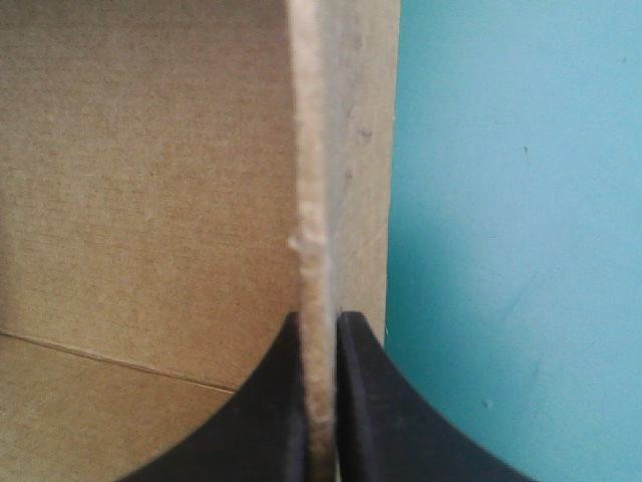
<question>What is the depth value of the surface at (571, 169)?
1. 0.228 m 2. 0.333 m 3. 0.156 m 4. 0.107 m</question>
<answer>2</answer>
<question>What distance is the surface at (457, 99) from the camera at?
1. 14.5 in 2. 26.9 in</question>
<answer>1</answer>
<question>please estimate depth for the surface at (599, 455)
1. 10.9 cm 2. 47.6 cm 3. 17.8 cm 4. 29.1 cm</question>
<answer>4</answer>
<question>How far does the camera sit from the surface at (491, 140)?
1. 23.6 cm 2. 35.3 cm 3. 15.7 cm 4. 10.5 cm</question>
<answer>2</answer>
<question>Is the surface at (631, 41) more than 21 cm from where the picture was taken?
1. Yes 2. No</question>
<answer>1</answer>
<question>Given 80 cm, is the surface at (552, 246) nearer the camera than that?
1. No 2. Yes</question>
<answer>2</answer>
